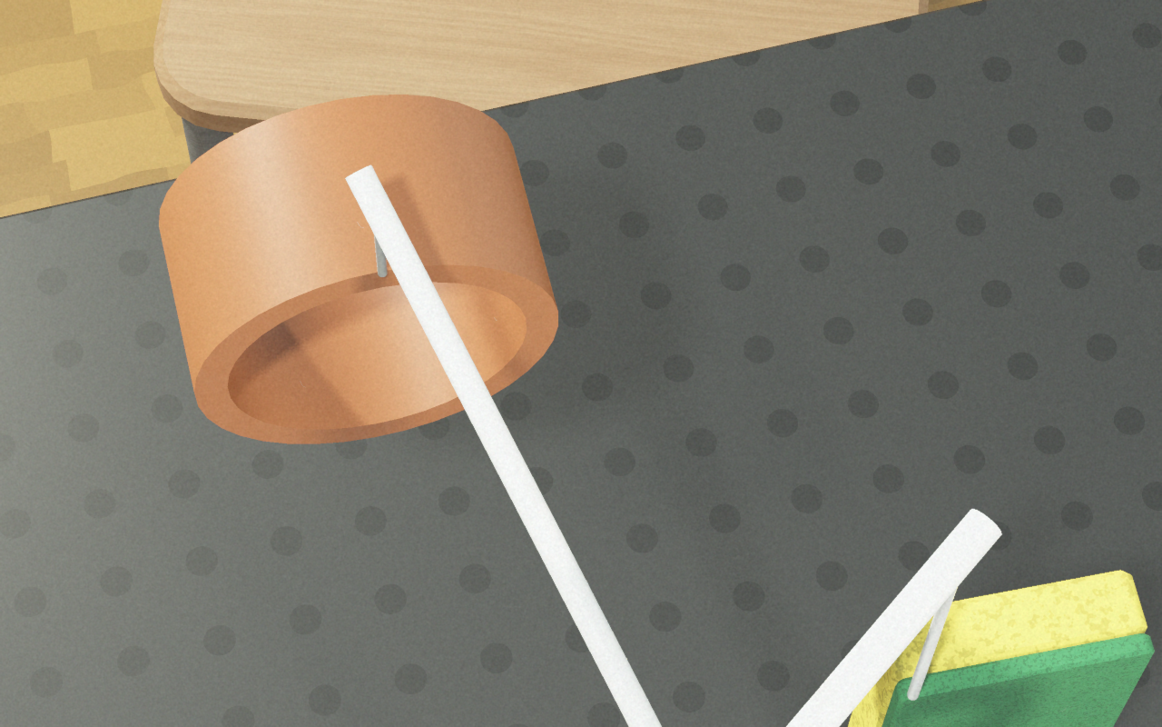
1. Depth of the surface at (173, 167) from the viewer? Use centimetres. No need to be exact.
220
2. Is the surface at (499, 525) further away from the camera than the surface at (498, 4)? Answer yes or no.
no
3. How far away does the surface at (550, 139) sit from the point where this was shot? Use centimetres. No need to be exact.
116
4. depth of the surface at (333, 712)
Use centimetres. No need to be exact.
106
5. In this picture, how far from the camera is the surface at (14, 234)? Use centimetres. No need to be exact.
114
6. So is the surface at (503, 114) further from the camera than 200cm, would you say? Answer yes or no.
no
